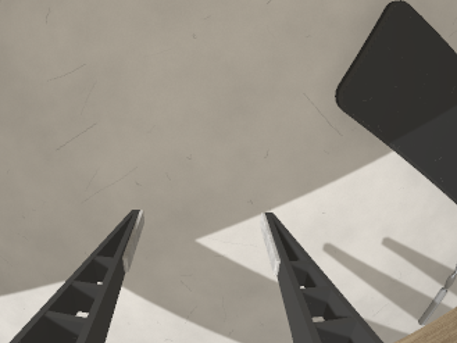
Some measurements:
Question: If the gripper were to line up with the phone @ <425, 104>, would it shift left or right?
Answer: right

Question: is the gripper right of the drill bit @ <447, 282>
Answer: no

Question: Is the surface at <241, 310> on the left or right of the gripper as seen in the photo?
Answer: right

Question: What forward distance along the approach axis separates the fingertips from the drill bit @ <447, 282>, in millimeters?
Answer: 70

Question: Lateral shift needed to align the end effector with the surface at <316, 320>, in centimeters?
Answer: right by 8.9

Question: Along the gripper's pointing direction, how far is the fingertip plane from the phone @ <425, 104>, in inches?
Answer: 2.6

